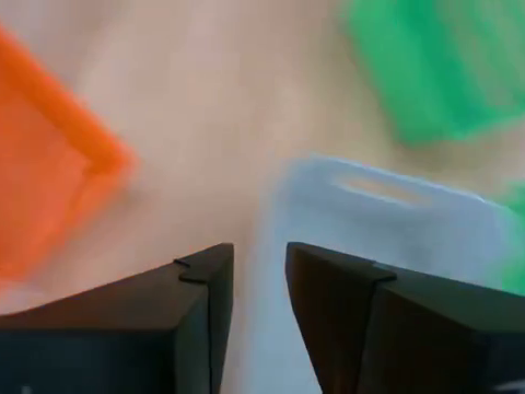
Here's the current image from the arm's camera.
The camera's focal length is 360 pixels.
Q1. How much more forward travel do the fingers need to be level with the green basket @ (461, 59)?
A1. 0.228 meters

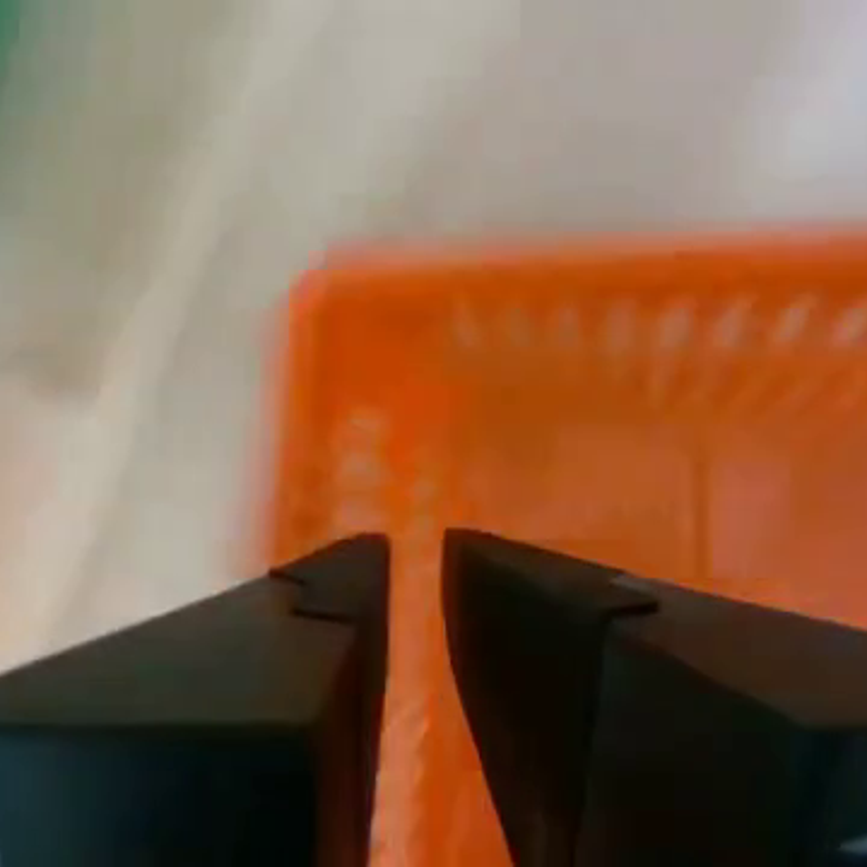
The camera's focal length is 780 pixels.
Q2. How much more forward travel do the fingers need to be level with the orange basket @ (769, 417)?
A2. 0.024 meters

